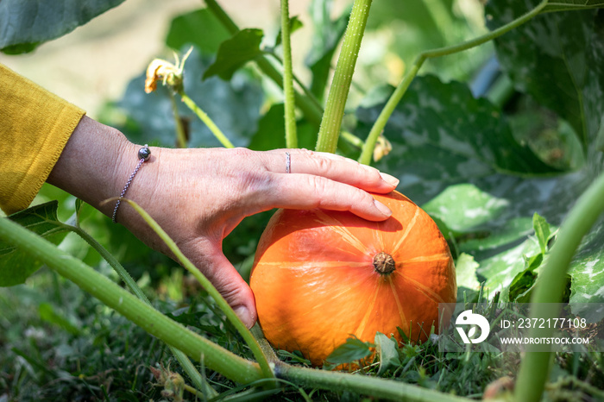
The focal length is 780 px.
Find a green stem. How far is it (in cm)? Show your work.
Position in the image: (210, 290)
Edges: (127, 198), (273, 376)
Apparent span = √((273 - 127)² + (376 - 198)²) = 230 px
Physical span ≈ 13.9 cm
Distance = focal length · physical span / apparent span = 780 · 13.9 / 230 = 47.1 cm
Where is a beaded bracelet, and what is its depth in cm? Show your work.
Position in the image: (141, 160)
Edges: (111, 219), (147, 145)
Apparent span = √((147 - 111)² + (219 - 145)²) = 82 px
Physical span ≈ 5.8 cm
Distance = focal length · physical span / apparent span = 780 · 5.8 / 82 = 55.2 cm
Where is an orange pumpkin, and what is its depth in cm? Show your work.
Position in the image: (350, 276)
Edges: (254, 292), (452, 260)
Apparent span = √((452 - 254)² + (292 - 260)²) = 201 px
Physical span ≈ 13.7 cm
Distance = focal length · physical span / apparent span = 780 · 13.7 / 201 = 53.2 cm
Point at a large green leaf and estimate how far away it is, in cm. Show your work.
Position in the image: (448, 140)
Edges: (358, 119), (555, 171)
Apparent span = √((555 - 358)² + (171 - 119)²) = 204 px
Physical span ≈ 19.6 cm
Distance = focal length · physical span / apparent span = 780 · 19.6 / 204 = 74.9 cm
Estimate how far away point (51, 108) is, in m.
0.552
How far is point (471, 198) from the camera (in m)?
0.729
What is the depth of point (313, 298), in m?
0.521
